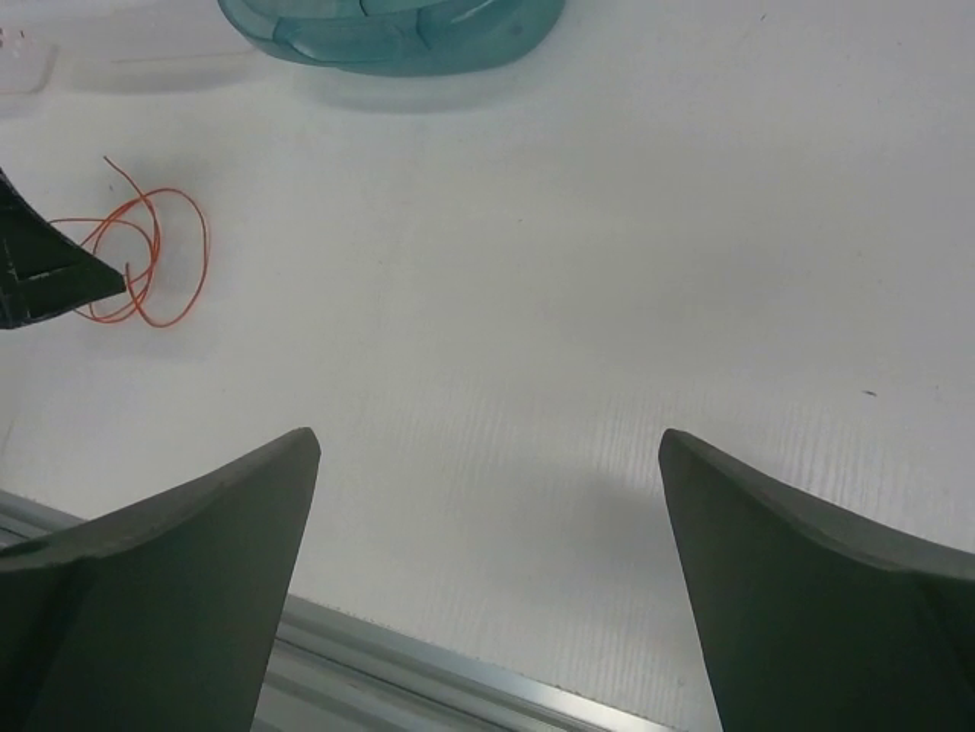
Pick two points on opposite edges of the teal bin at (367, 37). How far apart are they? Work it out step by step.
Physical size: about 18.8 cm
Edge pixels: (246, 38), (543, 38)
Size in pixels = 543 - 246 = 297 px
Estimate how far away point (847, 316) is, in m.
0.30
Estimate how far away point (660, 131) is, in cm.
35.1
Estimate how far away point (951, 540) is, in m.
0.27
